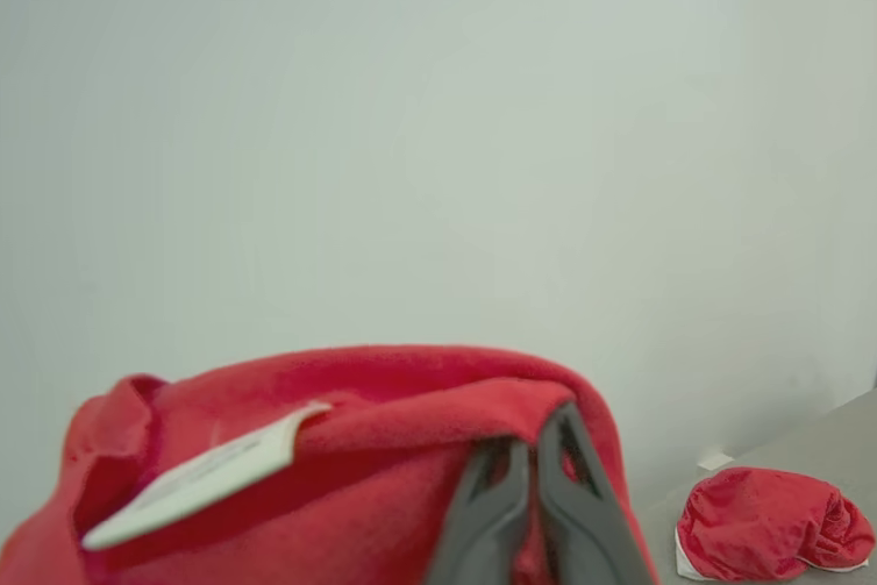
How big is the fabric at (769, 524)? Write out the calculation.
Physical span ≈ 17.6 cm
Endpoints: (677, 524), (869, 524)
Span in pixels = 869 − 677 = 192 px
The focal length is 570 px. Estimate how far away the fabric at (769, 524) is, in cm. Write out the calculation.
Distance = focal length × physical span / span in pixels = 570 × 17.6 / 192 = 52.2 cm
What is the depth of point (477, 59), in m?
0.614
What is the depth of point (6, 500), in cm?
44.4
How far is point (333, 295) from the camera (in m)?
0.580
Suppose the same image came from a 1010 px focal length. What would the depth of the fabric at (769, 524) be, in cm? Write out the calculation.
Distance = focal length × physical span / span in pixels = 1010 × 17.6 / 192 = 92.6 cm
